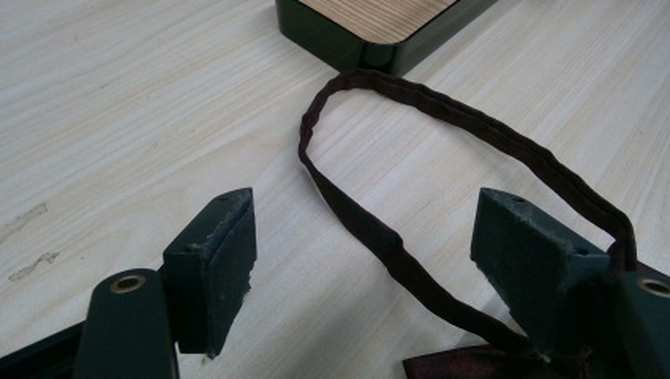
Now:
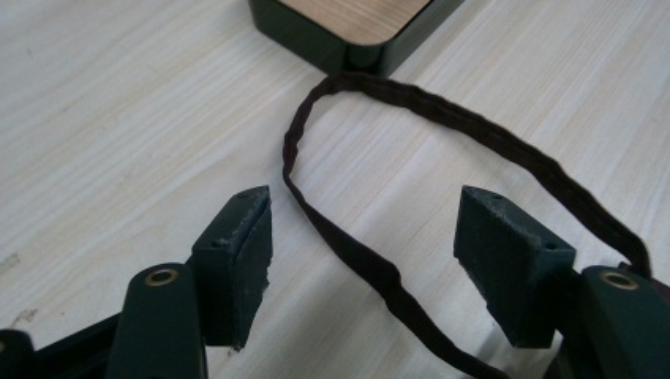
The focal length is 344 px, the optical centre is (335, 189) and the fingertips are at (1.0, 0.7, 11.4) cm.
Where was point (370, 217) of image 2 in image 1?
[376, 194]
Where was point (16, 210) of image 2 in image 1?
[49, 167]
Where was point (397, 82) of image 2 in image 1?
[407, 81]
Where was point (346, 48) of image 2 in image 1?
[363, 46]
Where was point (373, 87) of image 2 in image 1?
[384, 85]
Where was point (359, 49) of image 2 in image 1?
[374, 50]
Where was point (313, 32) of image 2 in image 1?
[333, 35]
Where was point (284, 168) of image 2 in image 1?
[300, 146]
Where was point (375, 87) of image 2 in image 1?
[386, 85]
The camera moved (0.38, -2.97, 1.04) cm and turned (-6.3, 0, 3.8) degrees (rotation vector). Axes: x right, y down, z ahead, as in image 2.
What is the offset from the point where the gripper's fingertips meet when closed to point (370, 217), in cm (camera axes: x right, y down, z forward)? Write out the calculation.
Match in image 1: (376, 194)
Lens distortion: small
With the camera's turn undone = (376, 194) rotated by (6.3, 0, -3.8) degrees = (375, 153)
Shift in y = 153 - 217 = -64 px
Pixels from centre = 153 - 189 = -36 px
Depth = (focal length * move down - pixels from centre * move ahead) / shift = (344 * (-2.97) - (-36) * 1.04) / (-64) = (-1021.68 - (-37.44)) / (-64) = -984.24 / (-64) = 15.4 cm
Right of the camera = (x - centre x) * depth / focal length = (370 - 335) * 15.4 / 344 = 1.6 cm
Down from the camera = (y - centre y) * depth / focal length = (217 - 189) * 15.4 / 344 = 1.3 cm
From the fingertips = (right, down, depth) - fingertips = (1.6, 1.3, 15.4) - (1.0, 0.7, 11.4) = (0.6, 0.6, 4.0) cm
Between the fingers? no
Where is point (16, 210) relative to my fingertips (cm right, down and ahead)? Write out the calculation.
Match in image 1: (49, 167)
Lens distortion: small
With the camera's turn undone = (49, 167) rotated by (6.3, 0, -3.8) degrees = (44, 148)
Shift in y = 148 - 210 = -62 px
Pixels from centre = 148 - 189 = -41 px
Depth = (focal length * move down - pixels from centre * move ahead) / shift = (344 * (-2.97) - (-41) * 1.04) / (-62) = (-1021.68 - (-42.64)) / (-62) = -979.04 / (-62) = 15.8 cm
Right of the camera ≈ -14.8 cm
Down from the camera ≈ 1.0 cm
From the fingertips = (right, down, depth) - fingertips = (-14.8, 1.0, 15.8) - (1.0, 0.7, 11.4) = (-15.8, 0.3, 4.4) cm
Between the fingers? no
